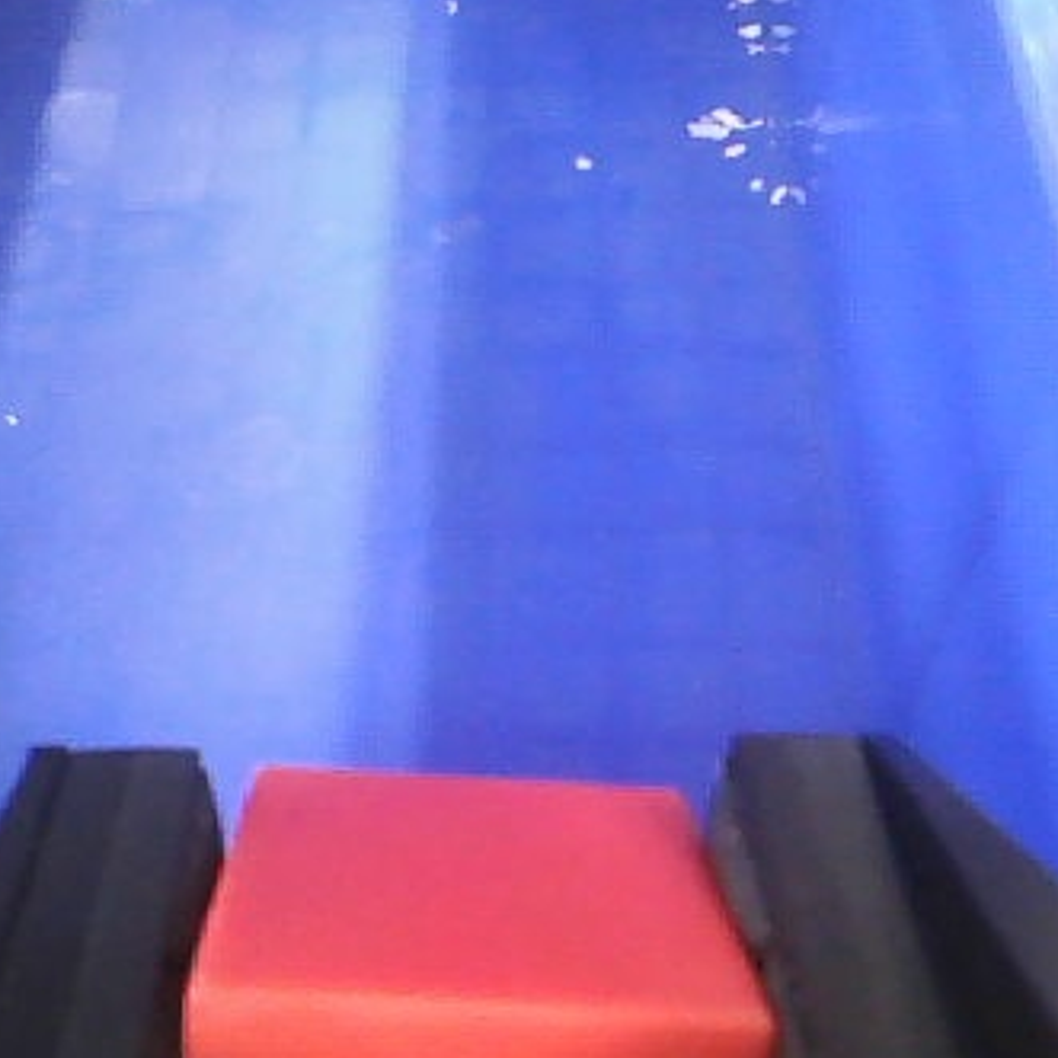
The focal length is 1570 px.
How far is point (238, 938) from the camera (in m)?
0.093
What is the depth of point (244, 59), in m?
0.553
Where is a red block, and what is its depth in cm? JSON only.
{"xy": [484, 1021], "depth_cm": 8.8}
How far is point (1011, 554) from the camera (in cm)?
28.2
